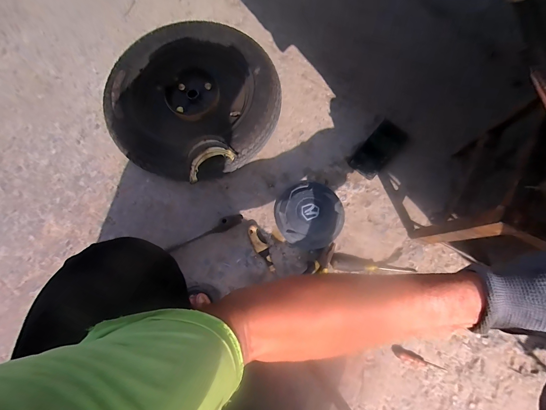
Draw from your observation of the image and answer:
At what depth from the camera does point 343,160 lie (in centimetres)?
69.2

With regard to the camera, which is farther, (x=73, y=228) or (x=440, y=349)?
(x=73, y=228)

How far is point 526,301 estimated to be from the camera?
195 mm

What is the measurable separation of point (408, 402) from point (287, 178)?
1.838 ft

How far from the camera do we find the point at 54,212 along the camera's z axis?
26.69 inches

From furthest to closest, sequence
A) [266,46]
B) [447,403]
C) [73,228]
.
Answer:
[266,46], [73,228], [447,403]

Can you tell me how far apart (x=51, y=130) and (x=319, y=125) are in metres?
0.76

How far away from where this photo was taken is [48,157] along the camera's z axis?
0.70 m

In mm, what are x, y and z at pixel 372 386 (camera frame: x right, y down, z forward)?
(212, 385, 560)

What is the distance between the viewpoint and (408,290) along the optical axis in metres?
0.23

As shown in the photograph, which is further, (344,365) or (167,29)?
(167,29)

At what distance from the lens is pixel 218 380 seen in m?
0.20

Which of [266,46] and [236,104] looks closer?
[236,104]

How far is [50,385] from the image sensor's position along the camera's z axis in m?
0.14

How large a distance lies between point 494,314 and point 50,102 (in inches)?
41.83

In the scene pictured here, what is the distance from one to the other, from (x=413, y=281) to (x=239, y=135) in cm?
49.9

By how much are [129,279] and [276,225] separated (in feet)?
1.33

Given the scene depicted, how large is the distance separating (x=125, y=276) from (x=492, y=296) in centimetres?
33.8

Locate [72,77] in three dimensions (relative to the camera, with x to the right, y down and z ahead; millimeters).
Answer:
(-578, -366, 757)

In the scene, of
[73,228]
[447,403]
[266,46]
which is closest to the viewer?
[447,403]

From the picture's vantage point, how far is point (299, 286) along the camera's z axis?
26.5 centimetres

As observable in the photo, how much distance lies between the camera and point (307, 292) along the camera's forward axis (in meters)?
0.26

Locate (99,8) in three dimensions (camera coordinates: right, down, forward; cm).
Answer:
(-56.1, -63.6, 85.2)
